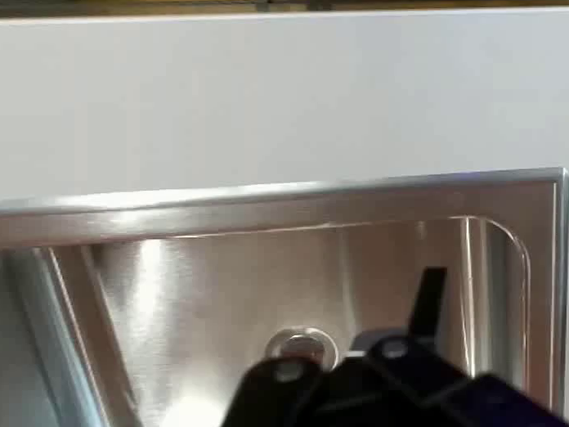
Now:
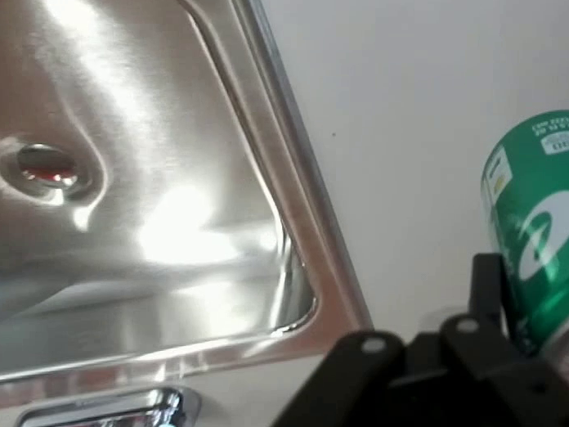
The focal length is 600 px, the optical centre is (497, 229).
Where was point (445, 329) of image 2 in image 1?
on the gripper
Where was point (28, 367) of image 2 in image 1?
out of view
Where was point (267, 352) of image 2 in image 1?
out of view
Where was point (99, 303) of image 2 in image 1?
out of view
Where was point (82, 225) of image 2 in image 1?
hidden
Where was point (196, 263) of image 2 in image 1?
out of view
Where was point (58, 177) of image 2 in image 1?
hidden
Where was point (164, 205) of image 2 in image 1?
hidden
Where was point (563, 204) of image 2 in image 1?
moved
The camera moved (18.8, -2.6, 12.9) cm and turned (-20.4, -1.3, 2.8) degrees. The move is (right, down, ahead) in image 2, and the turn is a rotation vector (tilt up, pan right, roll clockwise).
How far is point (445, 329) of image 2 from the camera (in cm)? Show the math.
Same point in image 1: it moves with the camera, so can't triangulate
Estimated depth ≈ 12.2 cm
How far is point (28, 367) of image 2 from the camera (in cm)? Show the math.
Same point in image 1: out of view, so can't triangulate
Estimated depth ≈ 49.4 cm
